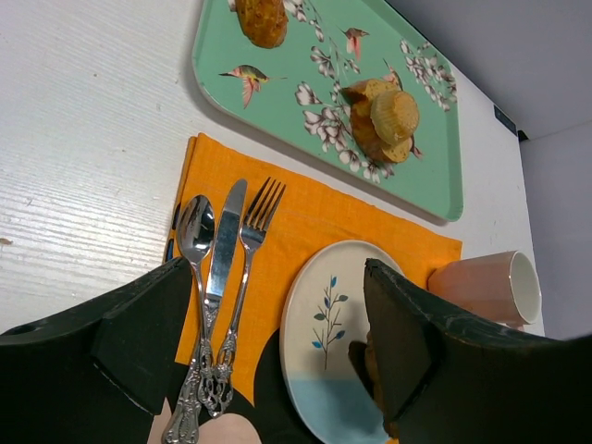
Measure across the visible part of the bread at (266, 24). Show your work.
True size: about 5.0 cm
Edges: (240, 24), (287, 24)
Apparent size = 287 - 240 = 47 px
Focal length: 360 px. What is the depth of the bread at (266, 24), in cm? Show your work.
Depth = focal length * true size / apparent size = 360 * 5.0 / 47 = 38.3 cm
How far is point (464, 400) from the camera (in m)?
0.064
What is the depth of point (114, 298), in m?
0.097
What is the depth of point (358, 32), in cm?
50.8
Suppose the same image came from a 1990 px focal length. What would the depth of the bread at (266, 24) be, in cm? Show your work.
Depth = focal length * true size / apparent size = 1990 * 5.0 / 47 = 211.7 cm
